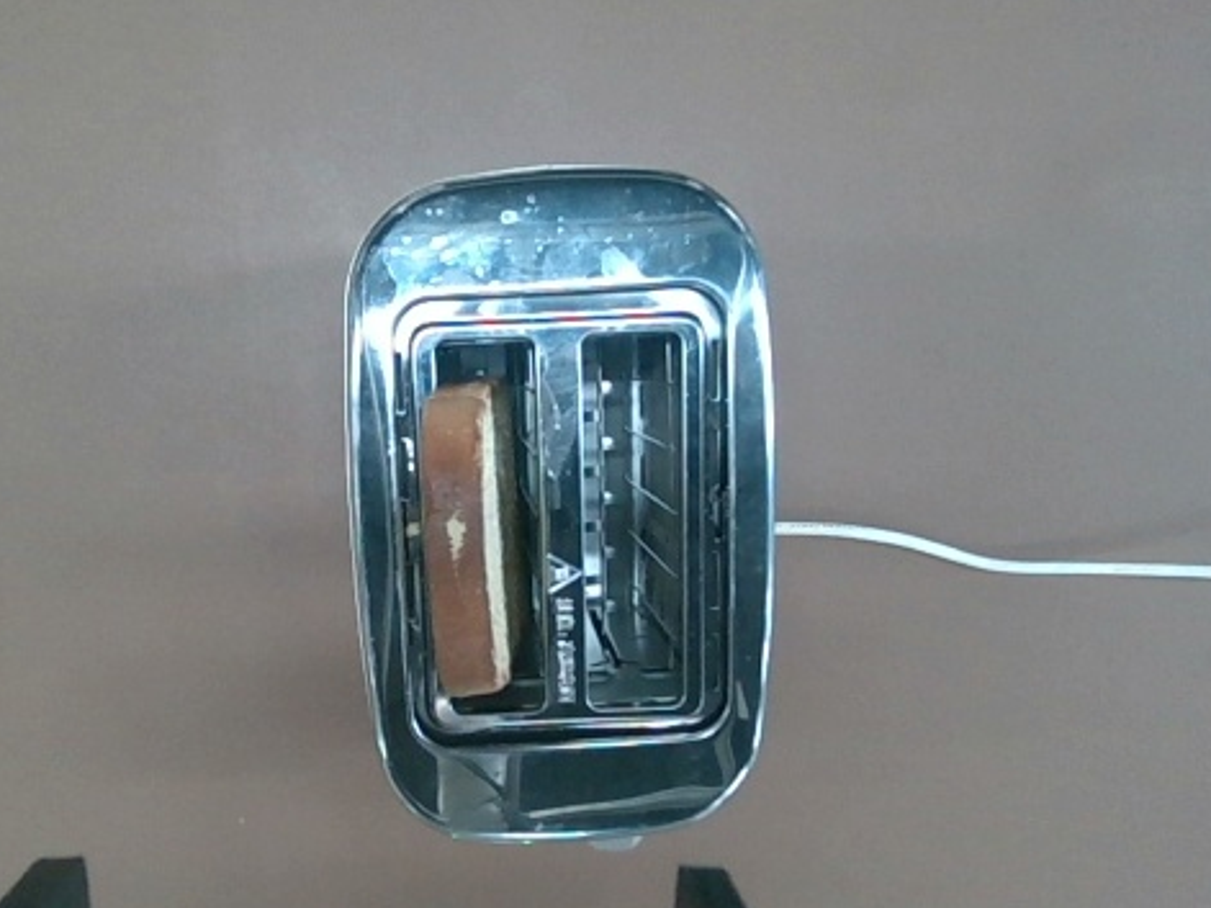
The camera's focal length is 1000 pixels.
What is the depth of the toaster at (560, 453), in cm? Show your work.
Actual span ≈ 24.9 cm
Edge pixels: (560, 168), (560, 837)
Span in the image = 837 − 168 = 669 px
Distance from the camera = focal length × actual span / span in the image = 1000 × 24.9 / 669 = 37.2 cm
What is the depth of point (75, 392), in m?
0.541
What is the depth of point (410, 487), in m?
0.365
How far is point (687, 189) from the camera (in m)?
0.348
